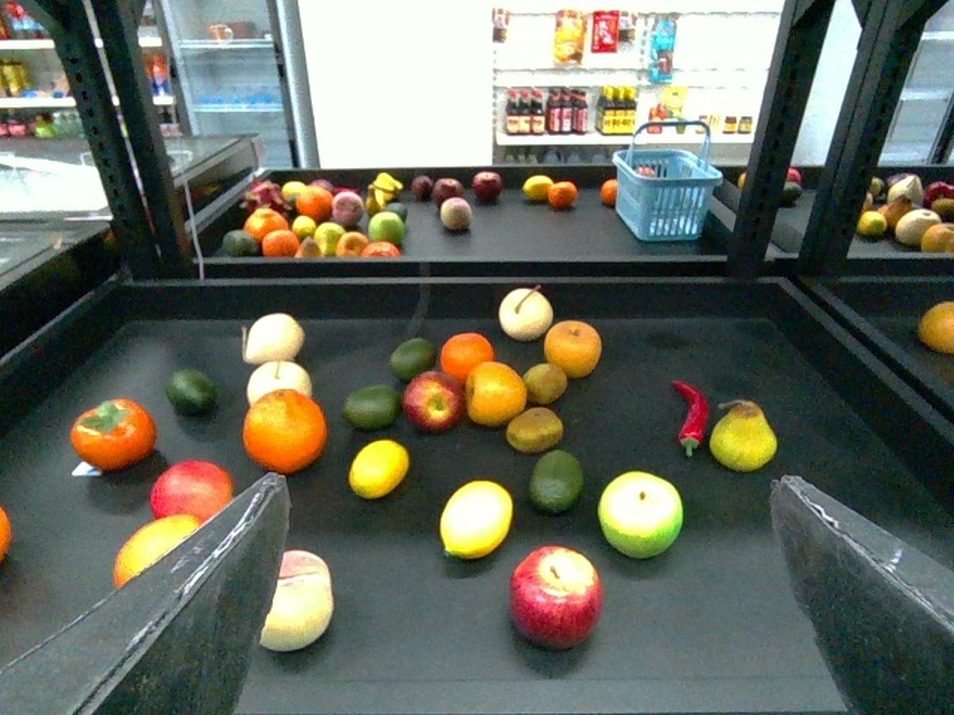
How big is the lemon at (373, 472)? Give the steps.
True size: about 7.3 cm
Edge pixels: (355, 491), (401, 445)
Size in the image = sqrt((401 - 355)^2 + (491 - 445)^2) = 65 px
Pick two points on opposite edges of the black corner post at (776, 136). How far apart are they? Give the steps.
True size: about 6.6 cm
Edge pixels: (756, 131), (795, 141)
Size in the image = sqrt((795 - 756)^2 + (141 - 131)^2) = 40 px
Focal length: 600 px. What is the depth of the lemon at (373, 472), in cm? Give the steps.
Depth = focal length * true size / size in the image = 600 * 7.3 / 65 = 67.4 cm
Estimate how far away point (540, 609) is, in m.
0.486
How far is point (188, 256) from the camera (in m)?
1.104
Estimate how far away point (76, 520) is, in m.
0.651
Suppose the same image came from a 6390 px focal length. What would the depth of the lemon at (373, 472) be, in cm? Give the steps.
Depth = focal length * true size / size in the image = 6390 * 7.3 / 65 = 717.6 cm
